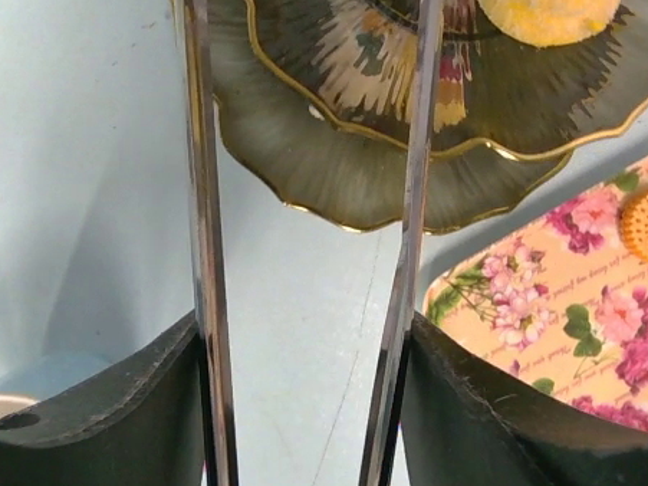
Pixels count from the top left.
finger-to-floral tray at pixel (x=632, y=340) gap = 11.7 inches
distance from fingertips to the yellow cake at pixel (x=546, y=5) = 6.1 inches
